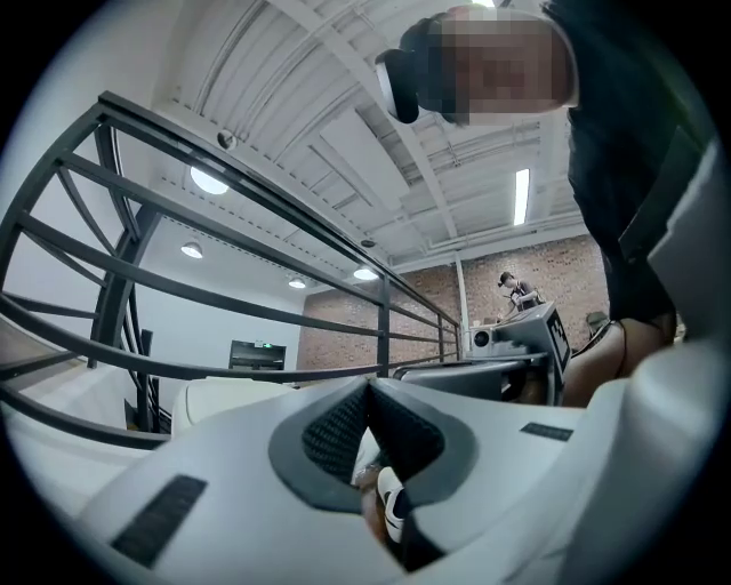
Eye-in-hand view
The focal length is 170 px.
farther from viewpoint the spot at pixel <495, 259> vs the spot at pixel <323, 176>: the spot at pixel <495, 259>
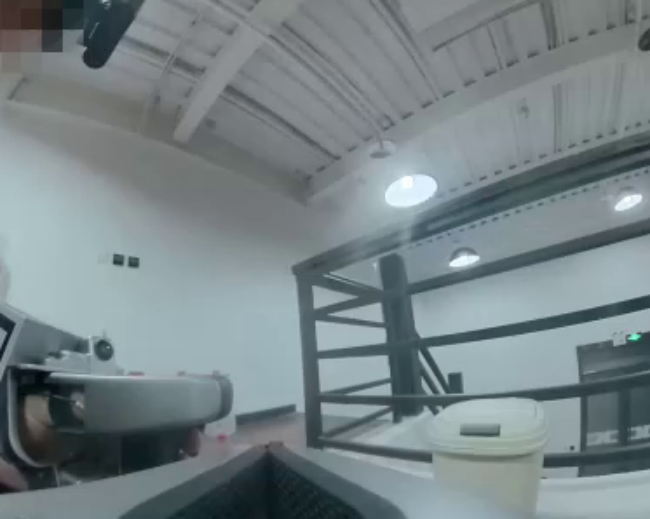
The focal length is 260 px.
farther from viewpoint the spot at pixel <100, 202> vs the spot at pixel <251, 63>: the spot at pixel <251, 63>
